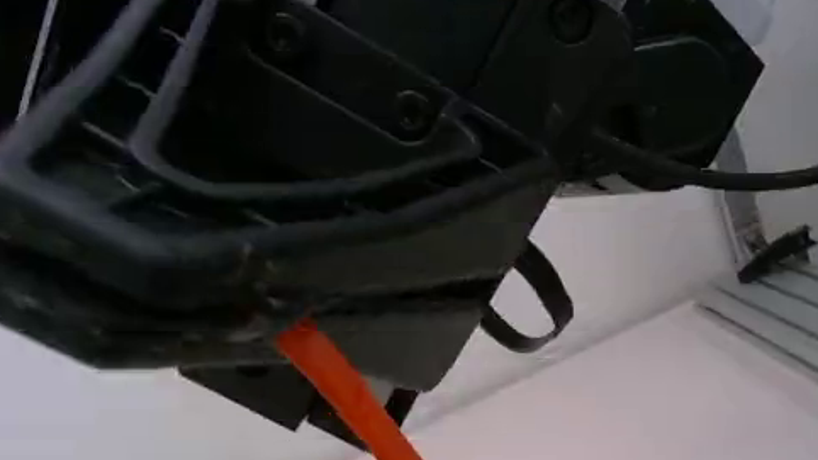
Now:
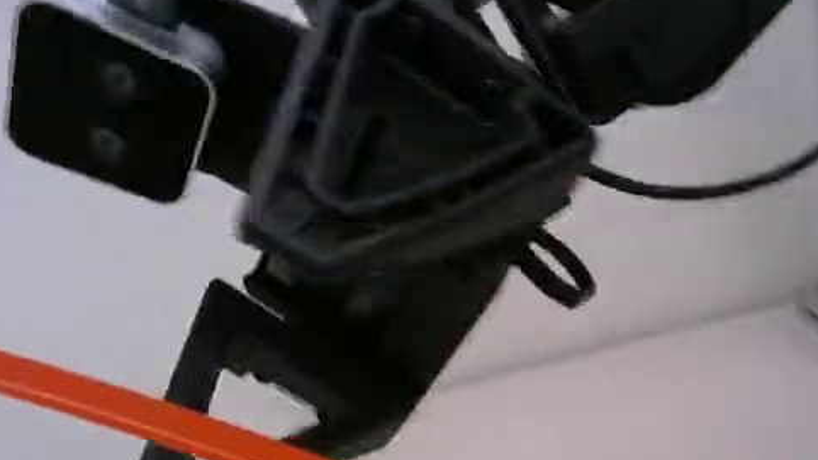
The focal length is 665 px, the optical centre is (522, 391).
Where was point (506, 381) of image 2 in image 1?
[433, 424]
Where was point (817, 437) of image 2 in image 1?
[748, 428]
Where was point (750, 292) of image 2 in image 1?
[650, 297]
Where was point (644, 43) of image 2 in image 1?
moved
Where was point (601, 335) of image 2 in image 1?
[517, 362]
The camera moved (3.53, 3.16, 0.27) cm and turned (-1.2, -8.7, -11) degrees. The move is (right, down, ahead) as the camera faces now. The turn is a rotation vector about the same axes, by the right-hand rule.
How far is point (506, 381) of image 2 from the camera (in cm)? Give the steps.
Match in image 1: (433, 424)
Lens distortion: small
With the camera's turn undone = (433, 424) rotated by (1.2, 8.7, 11) degrees = (531, 402)
Parallax in x = 531 - 506 = 25 px
Pixels from centre = 531 - 522 = 9 px
Depth = (focal length · move right - pixels from centre · move ahead) / parallax = (665 · 3.53 - 9 · 0.27) / 25 = (2347.45 - 2.43) / 25 = 2345.02 / 25 = 93.8 cm
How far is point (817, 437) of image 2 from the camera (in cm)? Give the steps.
Match in image 1: (748, 428)
Lens distortion: small
With the camera's turn undone = (748, 428) rotated by (1.2, 8.7, 11) degrees = (856, 471)
Parallax in x = 856 - 817 = 39 px
Pixels from centre = 856 - 522 = 334 px
Depth = (focal length · move right - pixels from centre · move ahead) / parallax = (665 · 3.53 - 334 · 0.27) / 39 = (2347.45 - 90.18) / 39 = 2257.27 / 39 = 57.9 cm
